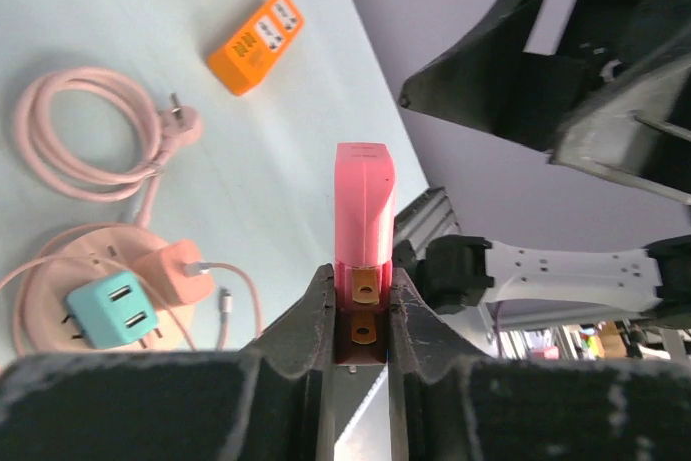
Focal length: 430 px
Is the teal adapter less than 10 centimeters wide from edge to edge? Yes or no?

yes

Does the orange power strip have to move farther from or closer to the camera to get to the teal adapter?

closer

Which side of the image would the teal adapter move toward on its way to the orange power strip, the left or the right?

right

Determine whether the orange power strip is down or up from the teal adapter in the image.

up

